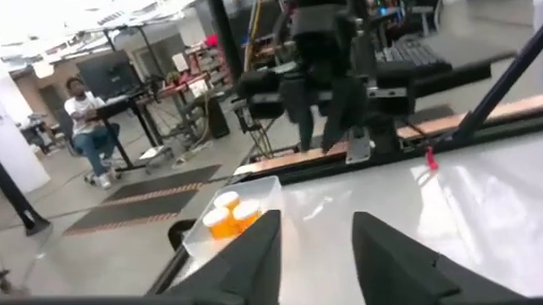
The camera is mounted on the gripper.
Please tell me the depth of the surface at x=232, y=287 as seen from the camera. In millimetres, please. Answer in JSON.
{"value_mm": 61}
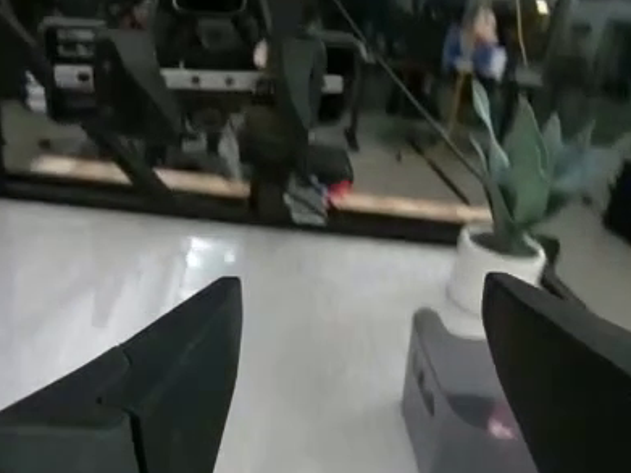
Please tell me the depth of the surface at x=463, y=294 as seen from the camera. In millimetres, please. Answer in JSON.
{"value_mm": 595}
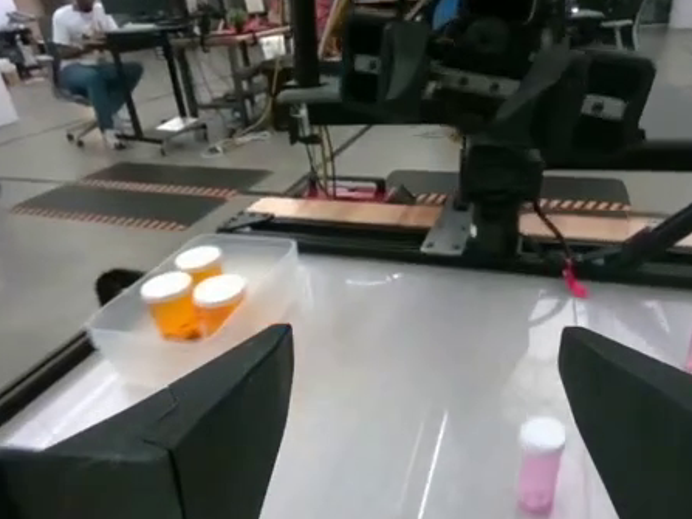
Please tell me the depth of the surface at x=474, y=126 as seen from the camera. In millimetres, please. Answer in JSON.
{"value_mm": 321}
